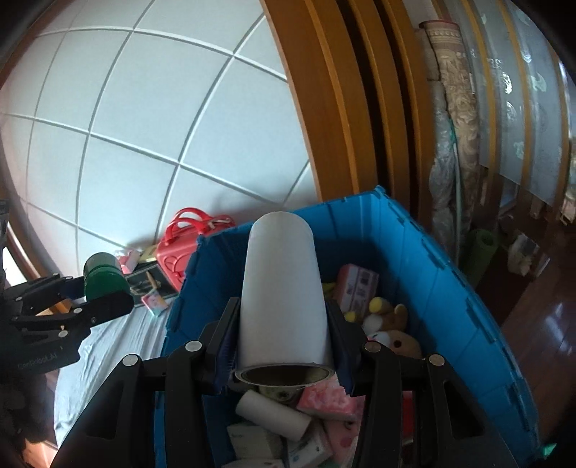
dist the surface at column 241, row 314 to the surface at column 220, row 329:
0.6 inches
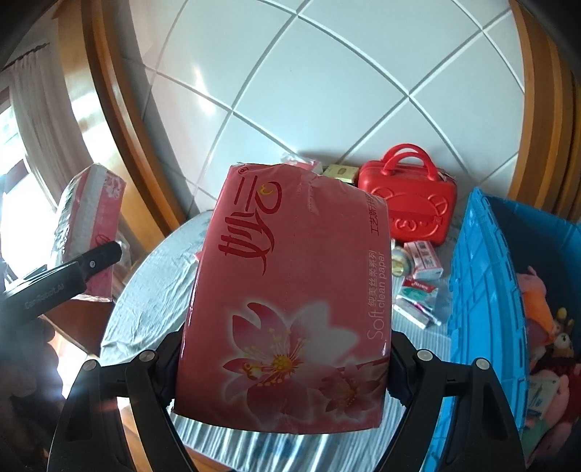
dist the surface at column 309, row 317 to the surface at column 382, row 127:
28.3 inches
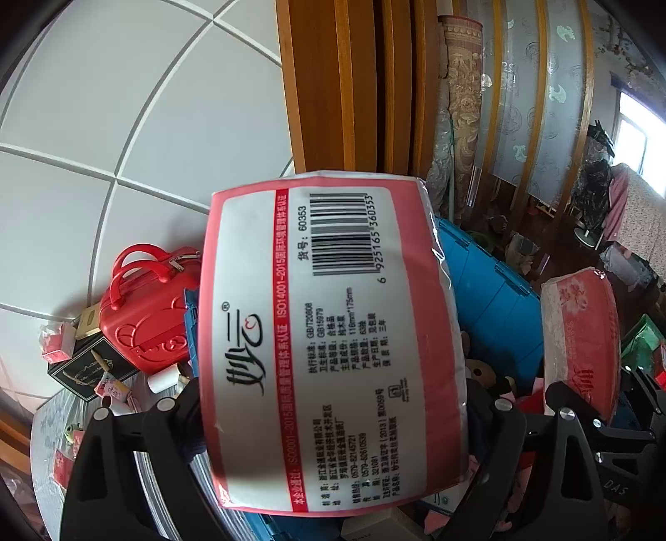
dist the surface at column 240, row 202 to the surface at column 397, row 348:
2.9 inches
